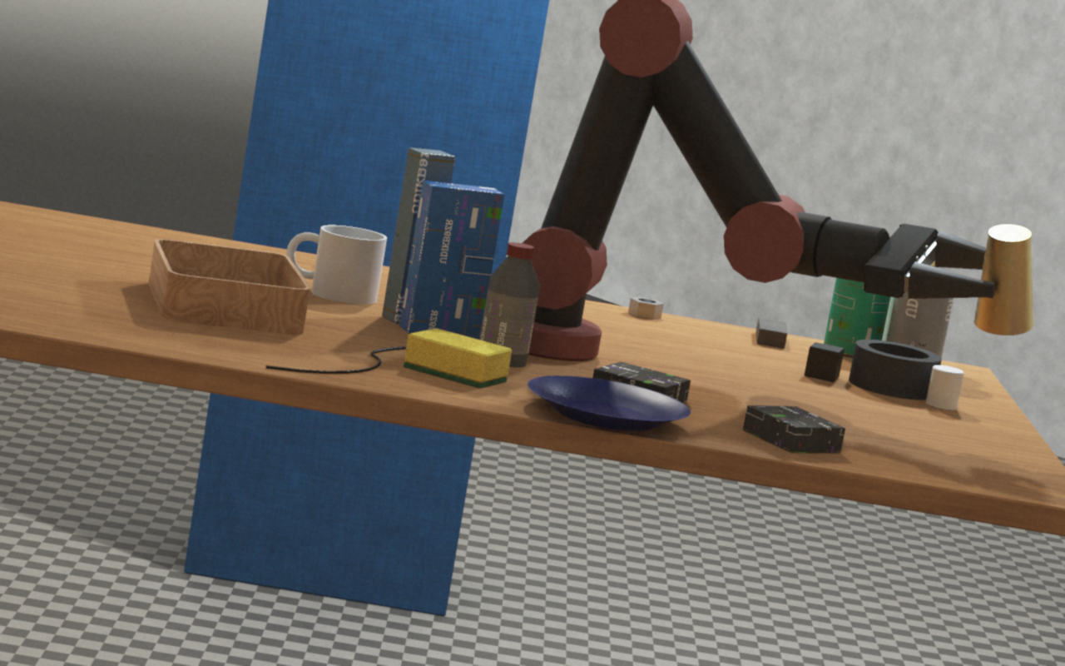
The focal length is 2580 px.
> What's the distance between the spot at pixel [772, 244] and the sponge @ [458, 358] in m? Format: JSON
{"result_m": 0.44}
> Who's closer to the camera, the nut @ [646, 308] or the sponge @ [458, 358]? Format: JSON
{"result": "sponge"}
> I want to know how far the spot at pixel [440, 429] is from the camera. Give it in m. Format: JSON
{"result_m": 2.69}
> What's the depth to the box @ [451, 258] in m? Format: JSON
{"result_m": 3.01}
